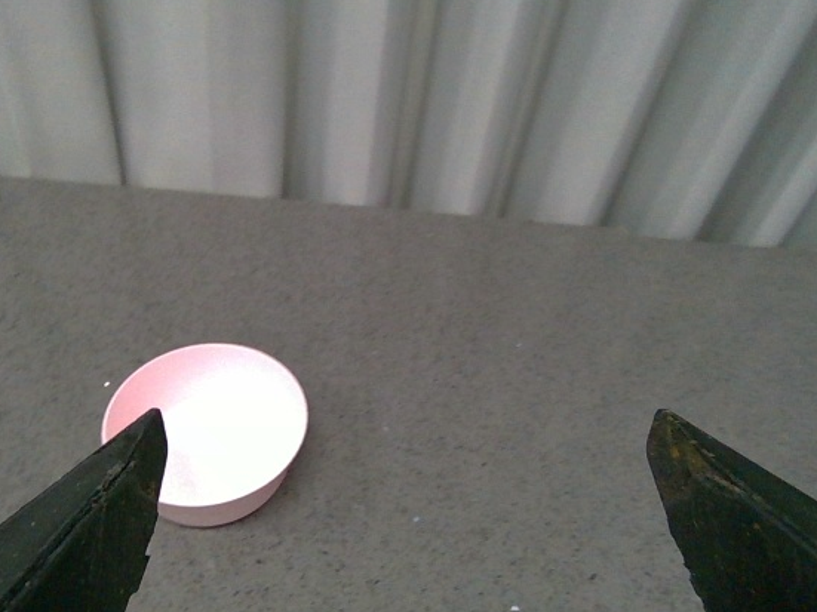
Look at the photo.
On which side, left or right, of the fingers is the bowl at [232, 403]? Left
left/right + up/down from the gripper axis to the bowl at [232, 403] Left by 9.0 cm, down by 21.1 cm
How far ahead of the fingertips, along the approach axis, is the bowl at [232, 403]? 24.9 cm
